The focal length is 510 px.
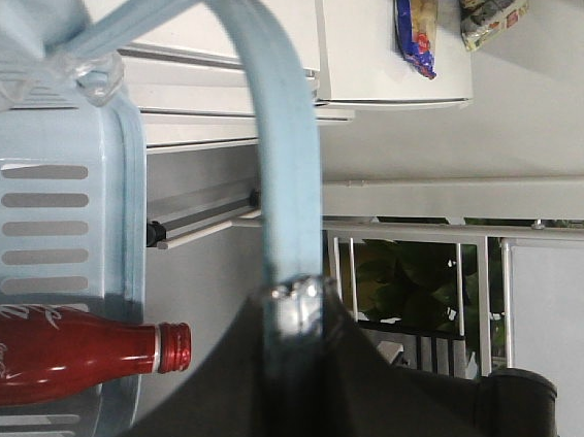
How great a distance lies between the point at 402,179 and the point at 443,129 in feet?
0.620

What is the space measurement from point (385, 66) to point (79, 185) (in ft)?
1.661

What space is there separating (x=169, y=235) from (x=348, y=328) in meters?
1.285

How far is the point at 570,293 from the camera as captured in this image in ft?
3.668

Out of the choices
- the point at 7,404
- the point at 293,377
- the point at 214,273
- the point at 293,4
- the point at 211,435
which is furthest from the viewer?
the point at 214,273

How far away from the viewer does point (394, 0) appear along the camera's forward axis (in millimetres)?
694

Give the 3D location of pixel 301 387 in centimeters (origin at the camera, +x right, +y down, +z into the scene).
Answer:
(0.2, 2.8, 8.5)

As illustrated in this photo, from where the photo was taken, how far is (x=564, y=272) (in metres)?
1.114

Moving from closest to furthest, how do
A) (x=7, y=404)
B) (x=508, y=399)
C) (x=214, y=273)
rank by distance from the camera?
(x=7, y=404), (x=508, y=399), (x=214, y=273)

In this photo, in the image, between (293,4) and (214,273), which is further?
(214,273)

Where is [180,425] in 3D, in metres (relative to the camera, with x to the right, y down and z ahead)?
(-0.014, 0.026, 0.065)

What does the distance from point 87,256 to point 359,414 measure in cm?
26.7

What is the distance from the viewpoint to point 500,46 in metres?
1.304

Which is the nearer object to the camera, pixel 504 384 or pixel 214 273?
pixel 504 384

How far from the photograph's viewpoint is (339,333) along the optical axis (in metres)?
0.092

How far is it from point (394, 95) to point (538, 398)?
0.487 metres

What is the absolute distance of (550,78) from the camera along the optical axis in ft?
4.168

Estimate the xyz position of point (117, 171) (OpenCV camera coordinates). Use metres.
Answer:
(-0.105, -0.028, 0.303)

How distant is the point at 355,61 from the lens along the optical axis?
60.2 centimetres

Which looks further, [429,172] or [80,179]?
[429,172]

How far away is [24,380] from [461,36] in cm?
108.3

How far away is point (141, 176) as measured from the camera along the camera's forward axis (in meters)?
0.313

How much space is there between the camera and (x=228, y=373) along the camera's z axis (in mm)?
79
